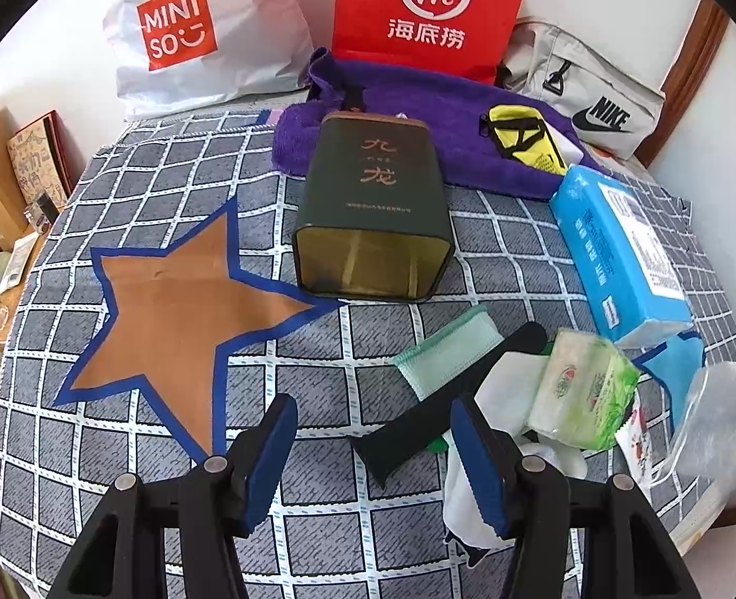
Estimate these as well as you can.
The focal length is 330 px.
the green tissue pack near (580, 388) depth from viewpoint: 0.127 meters.
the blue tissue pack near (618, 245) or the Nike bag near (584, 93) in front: The blue tissue pack.
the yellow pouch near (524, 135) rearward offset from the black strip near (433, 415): 0.138 meters.
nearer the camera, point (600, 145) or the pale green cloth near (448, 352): The pale green cloth near (448, 352).
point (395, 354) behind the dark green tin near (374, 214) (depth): 0.031 meters.
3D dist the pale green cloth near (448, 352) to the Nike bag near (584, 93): 0.472 meters.
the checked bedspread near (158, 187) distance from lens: 0.234 meters.
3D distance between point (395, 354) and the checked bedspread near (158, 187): 0.247 meters.
